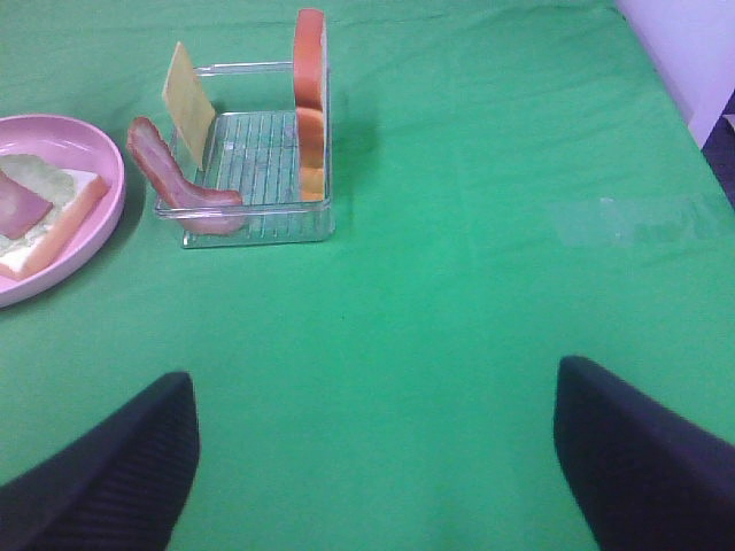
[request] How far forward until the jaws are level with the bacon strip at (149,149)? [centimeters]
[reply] 32.7 centimeters
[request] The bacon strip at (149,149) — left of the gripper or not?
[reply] Yes
